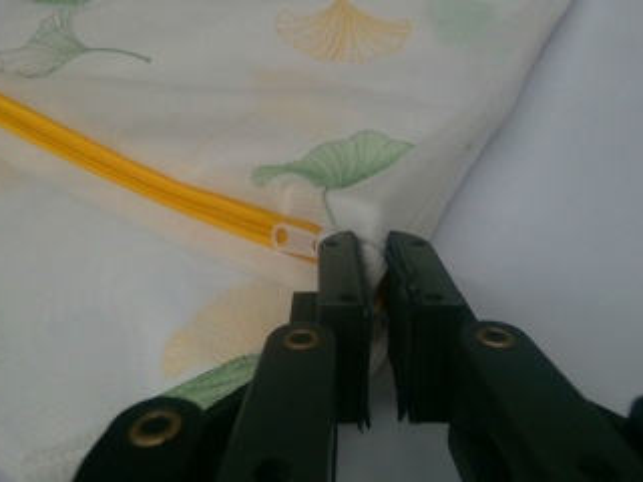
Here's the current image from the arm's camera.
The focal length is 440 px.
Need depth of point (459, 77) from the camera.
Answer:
18.3 centimetres
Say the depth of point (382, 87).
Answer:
18.7 centimetres
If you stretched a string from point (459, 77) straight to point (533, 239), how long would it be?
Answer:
7.9 centimetres
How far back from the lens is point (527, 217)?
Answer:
15.4 centimetres
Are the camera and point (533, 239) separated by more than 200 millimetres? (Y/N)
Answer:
N
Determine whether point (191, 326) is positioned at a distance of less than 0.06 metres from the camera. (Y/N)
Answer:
N
